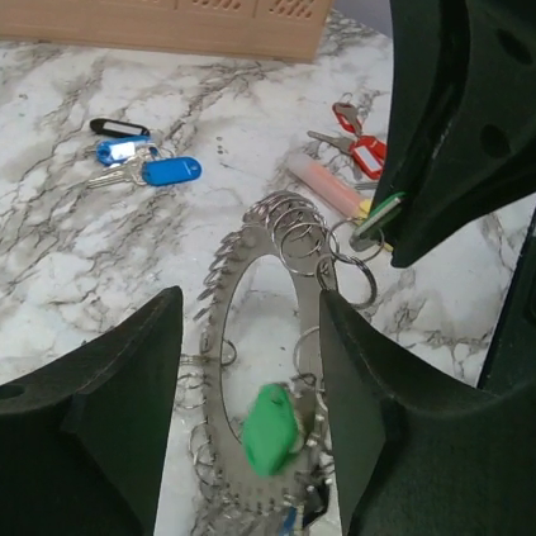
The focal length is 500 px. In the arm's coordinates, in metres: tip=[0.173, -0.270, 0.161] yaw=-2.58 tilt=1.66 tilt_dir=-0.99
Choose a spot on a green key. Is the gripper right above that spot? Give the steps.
Green key: pixel (270, 433)
Where the gripper would land: (190, 474)
Gap right in the image ~ 0.019 m
Gap up in the image ~ -0.017 m (measured in the arm's xy plane; from this camera angle, the point appears above the landing spot)
Image right, in the arm's axes = (cos(yaw), sin(yaw)) = (cos(-2.58), sin(-2.58)) = (-0.846, -0.533)
Image up, in the arm's axes = (-sin(yaw), cos(yaw)) = (0.533, -0.846)
Move = gap right * image right + gap up * image up = 0.019 * (-0.846, -0.533) + (-0.017) * (0.533, -0.846) = (-0.025, 0.004) m
Goal = tip + move = (0.173, -0.270) + (-0.025, 0.004) = (0.148, -0.266) m
Distance to move = sqrt((-0.025)**2 + 0.004**2) = 0.025 m
Lined up (within 0.02 m)? 0.025 >= 0.02, so no
